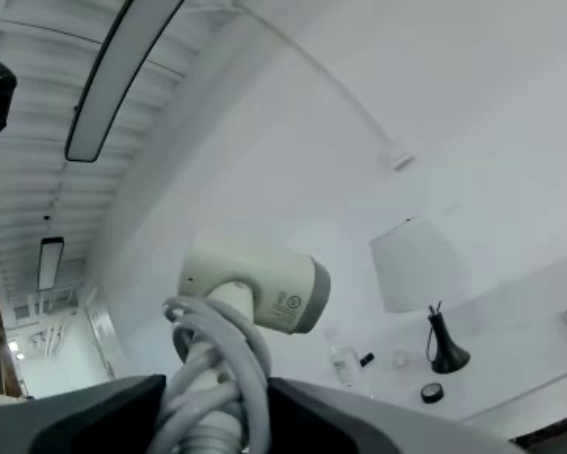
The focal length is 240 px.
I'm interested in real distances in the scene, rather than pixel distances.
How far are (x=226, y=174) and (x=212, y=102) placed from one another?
453mm

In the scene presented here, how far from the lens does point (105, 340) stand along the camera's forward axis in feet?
7.841

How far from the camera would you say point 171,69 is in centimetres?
130.2

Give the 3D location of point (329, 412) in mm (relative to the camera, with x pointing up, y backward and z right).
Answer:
(-62, -68, 19)

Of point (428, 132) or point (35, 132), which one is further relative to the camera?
point (35, 132)

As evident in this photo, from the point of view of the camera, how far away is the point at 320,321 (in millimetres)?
1043

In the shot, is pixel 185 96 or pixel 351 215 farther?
pixel 185 96

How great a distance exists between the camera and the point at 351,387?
47.0 centimetres

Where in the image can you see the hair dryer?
(254, 291)

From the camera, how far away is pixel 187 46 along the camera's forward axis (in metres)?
1.230

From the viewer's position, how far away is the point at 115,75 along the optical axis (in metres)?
0.815

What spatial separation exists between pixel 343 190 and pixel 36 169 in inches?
79.38

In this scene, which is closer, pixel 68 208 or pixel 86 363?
pixel 68 208

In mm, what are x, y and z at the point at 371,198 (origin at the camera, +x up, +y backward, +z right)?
(114, -938, 342)

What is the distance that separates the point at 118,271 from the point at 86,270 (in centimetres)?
111.1

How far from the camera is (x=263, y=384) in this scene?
0.091m

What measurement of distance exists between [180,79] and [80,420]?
1.827 m

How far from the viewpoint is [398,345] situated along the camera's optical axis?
2.468ft
